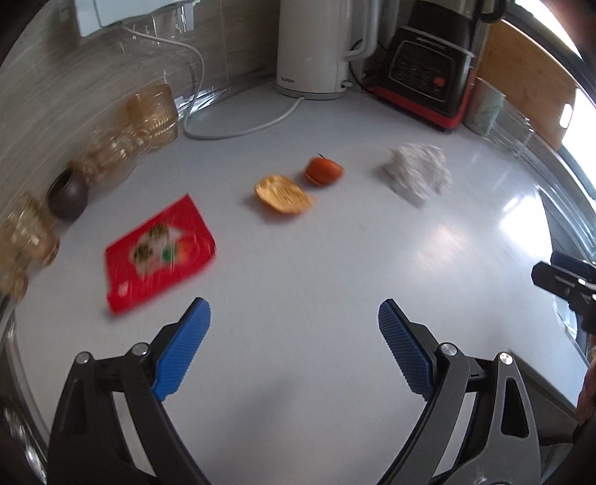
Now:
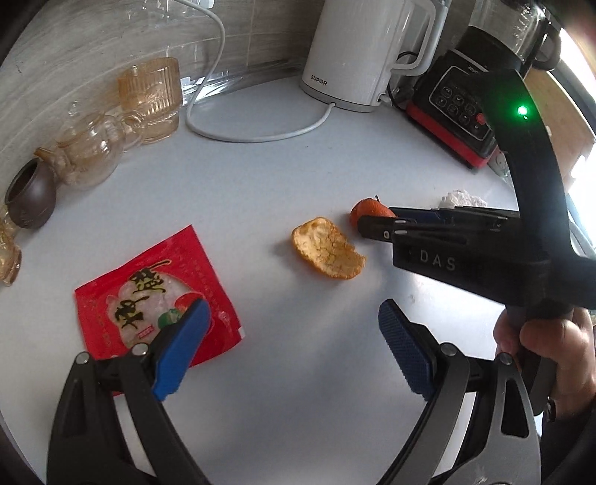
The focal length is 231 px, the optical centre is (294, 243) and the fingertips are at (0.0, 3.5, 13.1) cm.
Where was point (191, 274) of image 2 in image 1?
[187, 223]
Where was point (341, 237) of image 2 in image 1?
[293, 186]
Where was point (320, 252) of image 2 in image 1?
[277, 198]
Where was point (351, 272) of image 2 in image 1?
[301, 208]
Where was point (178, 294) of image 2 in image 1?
[178, 237]
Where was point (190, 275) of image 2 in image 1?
[186, 224]
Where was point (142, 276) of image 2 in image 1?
[154, 230]
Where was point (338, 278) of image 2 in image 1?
[290, 213]
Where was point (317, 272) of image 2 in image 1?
[275, 211]
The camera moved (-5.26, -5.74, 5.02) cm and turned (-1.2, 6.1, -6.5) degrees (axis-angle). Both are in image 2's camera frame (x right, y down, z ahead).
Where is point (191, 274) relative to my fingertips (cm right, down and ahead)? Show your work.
Same point in image 1: (187, 223)
Lens distortion: too large to triangulate
Depth ≈ 14.1 cm
Right of the camera ≈ -6.8 cm
Down from the camera ≈ 2.0 cm
Offset = (right, down, depth) - fingertips = (-6.8, 2.0, 14.1) - (0.0, 3.5, 13.1) = (-6.8, -1.5, 1.0) cm
Between the fingers? no
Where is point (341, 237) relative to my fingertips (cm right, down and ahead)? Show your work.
Same point in image 1: (293, 186)
Lens distortion: small
Without the rotation = (293, 186) rotated by (1.2, -6.1, 6.5) degrees = (275, 179)
Shift in x = 275 - 341 = -66 px
Pixels from centre = 275 - 294 = -19 px
Depth = (focal length · move right - pixels from centre · move ahead) / shift = (231 · (-5.26) - (-19) · 5.02) / (-66) = (-1215.06 - (-95.38)) / (-66) = -1119.68 / (-66) = 17.0 cm
Right of the camera = (x - centre x) · depth / focal length = (341 - 294) · 17.0 / 231 = 3.5 cm
Down from the camera = (y - centre y) · depth / focal length = (237 - 243) · 17.0 / 231 = -0.4 cm
Offset = (right, down, depth) - fingertips = (3.5, -0.4, 17.0) - (0.0, 3.5, 13.1) = (3.5, -3.9, 3.9) cm
Between the fingers? no
